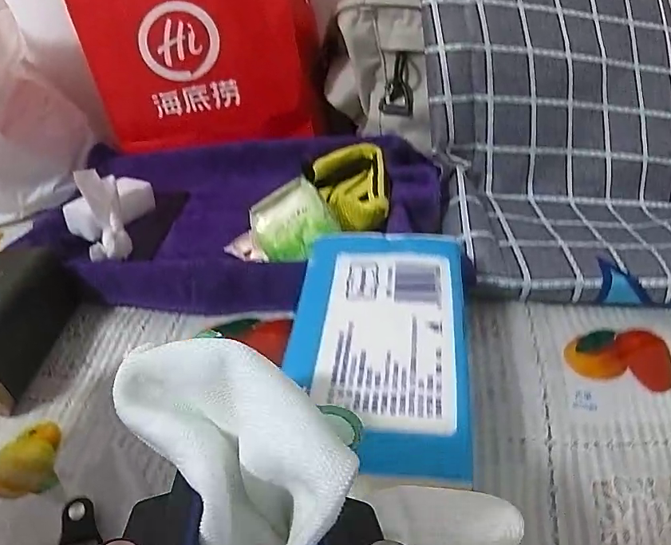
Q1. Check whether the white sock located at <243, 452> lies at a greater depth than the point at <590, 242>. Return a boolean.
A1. False

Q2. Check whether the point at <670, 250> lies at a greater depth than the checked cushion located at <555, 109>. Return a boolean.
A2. False

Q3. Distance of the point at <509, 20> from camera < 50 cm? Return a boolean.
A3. True

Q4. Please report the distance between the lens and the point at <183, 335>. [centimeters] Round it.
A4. 33 cm.

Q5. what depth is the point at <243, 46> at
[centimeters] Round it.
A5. 43 cm.

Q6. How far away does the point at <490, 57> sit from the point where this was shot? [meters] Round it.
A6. 0.36 m.

